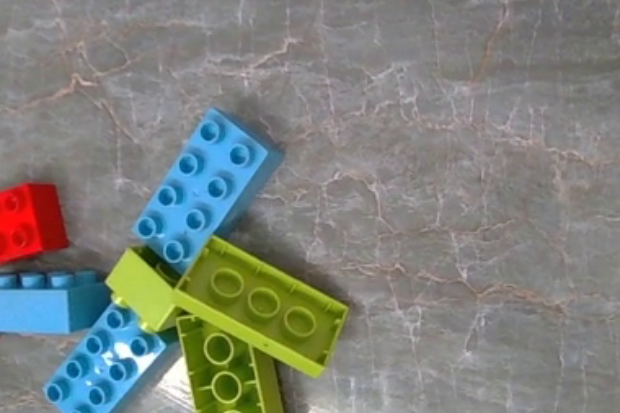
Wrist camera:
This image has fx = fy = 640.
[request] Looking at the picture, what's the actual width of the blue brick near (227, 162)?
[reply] approximately 3.4 cm
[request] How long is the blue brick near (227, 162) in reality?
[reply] approximately 6.3 cm
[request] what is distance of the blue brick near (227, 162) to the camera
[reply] approximately 25.3 cm
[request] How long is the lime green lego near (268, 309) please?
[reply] approximately 6.4 cm
